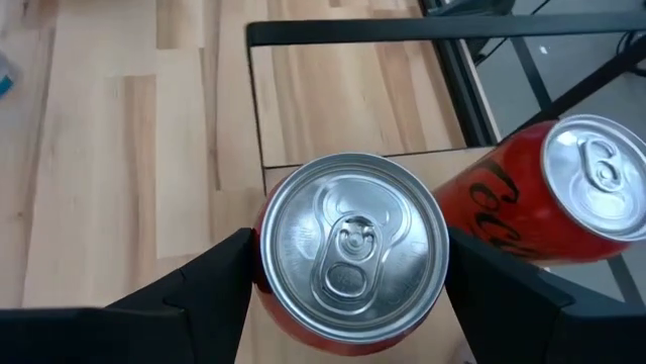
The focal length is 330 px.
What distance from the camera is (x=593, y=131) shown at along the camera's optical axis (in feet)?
0.454

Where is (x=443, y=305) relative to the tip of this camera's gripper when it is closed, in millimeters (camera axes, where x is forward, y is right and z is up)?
(121, 76, -67)

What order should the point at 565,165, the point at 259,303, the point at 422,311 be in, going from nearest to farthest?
the point at 422,311
the point at 565,165
the point at 259,303

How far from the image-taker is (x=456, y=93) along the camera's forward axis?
0.342m

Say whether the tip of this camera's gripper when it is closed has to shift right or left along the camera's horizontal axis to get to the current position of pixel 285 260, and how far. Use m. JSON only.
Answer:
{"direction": "left", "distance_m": 0.021}

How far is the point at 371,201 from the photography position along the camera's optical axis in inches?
3.93

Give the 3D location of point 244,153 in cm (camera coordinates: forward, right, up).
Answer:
(29.7, -6.9, 2.8)

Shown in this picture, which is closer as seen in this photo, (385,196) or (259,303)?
(385,196)

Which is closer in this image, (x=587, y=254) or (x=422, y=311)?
(x=422, y=311)

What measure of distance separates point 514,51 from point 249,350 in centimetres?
179.6

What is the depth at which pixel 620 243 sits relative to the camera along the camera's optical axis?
0.126 m

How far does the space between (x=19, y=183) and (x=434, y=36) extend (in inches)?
12.83

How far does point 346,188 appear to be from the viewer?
10.1 centimetres

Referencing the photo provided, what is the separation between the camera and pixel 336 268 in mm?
94

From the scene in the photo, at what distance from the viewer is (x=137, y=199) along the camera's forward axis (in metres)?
0.272

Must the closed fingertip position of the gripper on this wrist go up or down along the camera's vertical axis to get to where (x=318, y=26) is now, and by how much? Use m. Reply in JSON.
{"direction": "up", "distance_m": 0.078}

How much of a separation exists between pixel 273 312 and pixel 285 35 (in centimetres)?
9.6

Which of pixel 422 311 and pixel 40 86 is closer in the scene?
pixel 422 311

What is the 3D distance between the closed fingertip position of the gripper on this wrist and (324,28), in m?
0.080

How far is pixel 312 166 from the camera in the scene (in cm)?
10.2

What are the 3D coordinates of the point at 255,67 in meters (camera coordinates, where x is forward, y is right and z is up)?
(0.330, -0.065, 0.117)

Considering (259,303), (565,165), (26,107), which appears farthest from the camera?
(26,107)

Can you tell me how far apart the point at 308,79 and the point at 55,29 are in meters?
0.251

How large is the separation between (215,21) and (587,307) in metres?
0.379

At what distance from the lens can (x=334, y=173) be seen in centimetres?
10.2

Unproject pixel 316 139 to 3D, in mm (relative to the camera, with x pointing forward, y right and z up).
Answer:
(311, -4, 42)

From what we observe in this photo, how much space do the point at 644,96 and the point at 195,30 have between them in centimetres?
205.9
